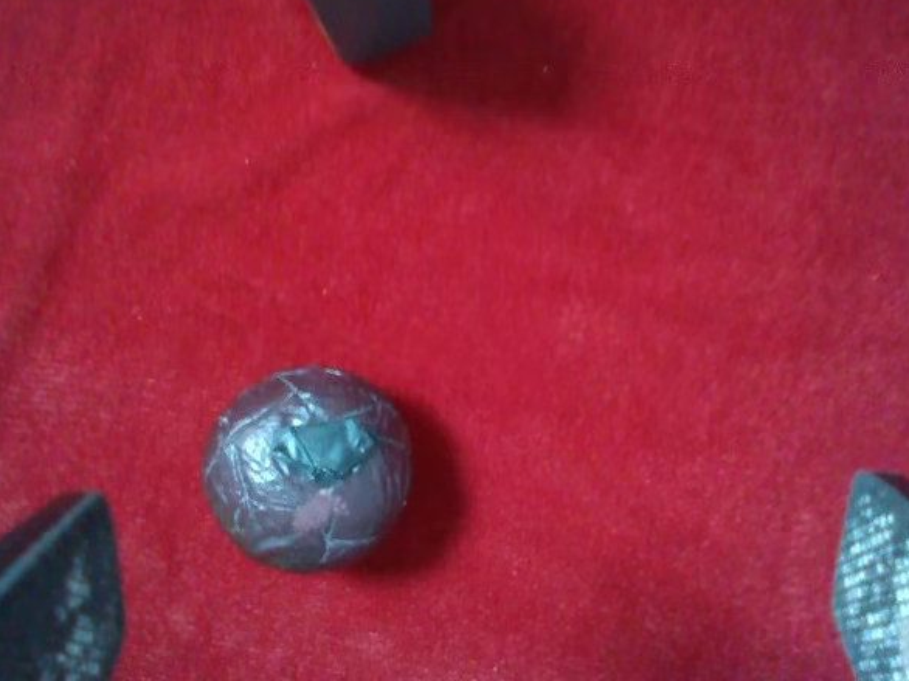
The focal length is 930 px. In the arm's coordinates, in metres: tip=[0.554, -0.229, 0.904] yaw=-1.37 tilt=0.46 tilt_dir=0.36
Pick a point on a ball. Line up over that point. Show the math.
Ball: at (307, 467)
Spot straight below the gripper: (499, 442)
Error right in the image ≈ -0.051 m
Error up in the image ≈ -0.003 m
Image right, in the arm's axes = (cos(yaw), sin(yaw)) = (cos(-1.37), sin(-1.37)) = (0.199, -0.980)
Image up, in the arm's axes = (-sin(yaw), cos(yaw)) = (0.980, 0.199)
Move = error right · image right + error up · image up = -0.051 · (0.199, -0.980) + (-0.003) · (0.980, 0.199) = (-0.013, 0.049) m
Goal = tip + move = (0.554, -0.229) + (-0.013, 0.049) = (0.541, -0.180) m
Distance to move = √((-0.013)² + 0.049²) = 0.051 m
Lined up to begin with (within 0.02 m)? 0.051 ≥ 0.02, so no
